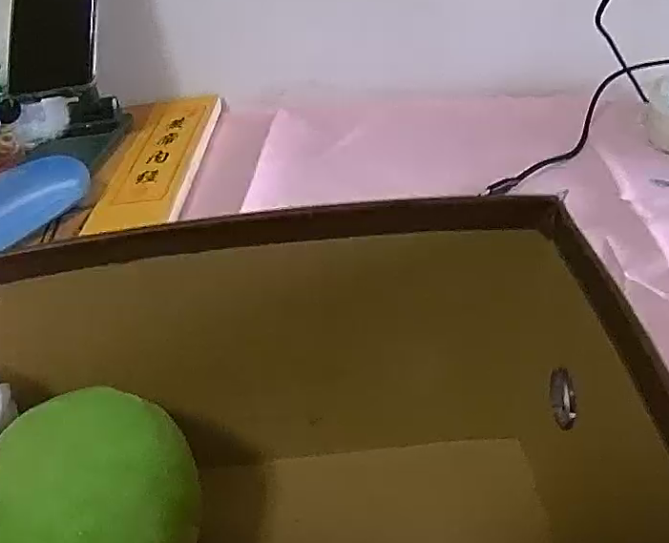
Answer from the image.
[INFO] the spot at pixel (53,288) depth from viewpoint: 0.21 m
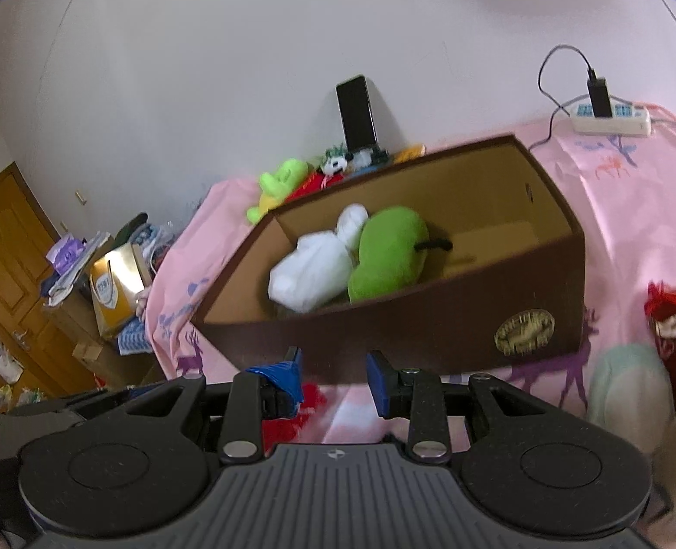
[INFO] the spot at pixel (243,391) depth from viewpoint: 0.08 m
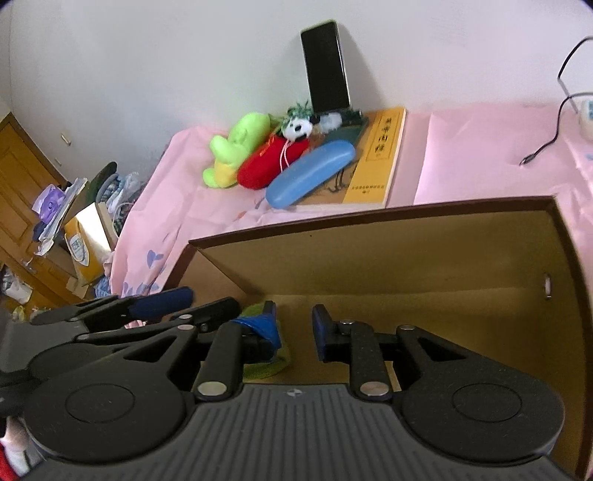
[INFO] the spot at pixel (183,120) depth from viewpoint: 0.66 m
